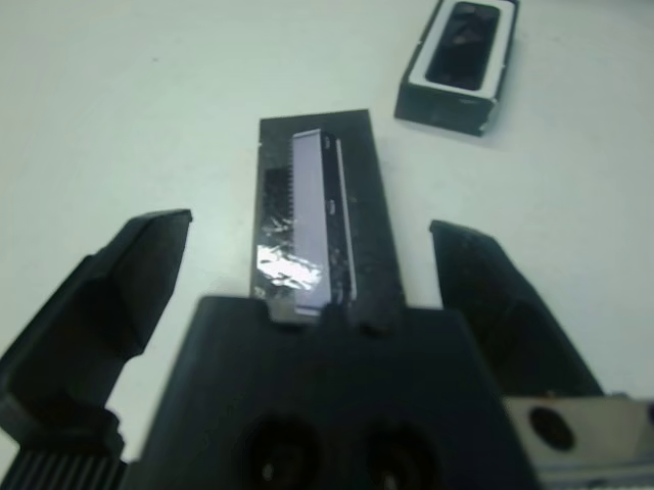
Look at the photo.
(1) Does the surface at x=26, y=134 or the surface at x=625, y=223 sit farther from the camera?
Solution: the surface at x=26, y=134
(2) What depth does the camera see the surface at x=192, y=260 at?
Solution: 147 millimetres
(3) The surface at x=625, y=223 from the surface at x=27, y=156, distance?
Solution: 344 millimetres
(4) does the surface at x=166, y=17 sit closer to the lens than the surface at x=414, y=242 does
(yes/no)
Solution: no
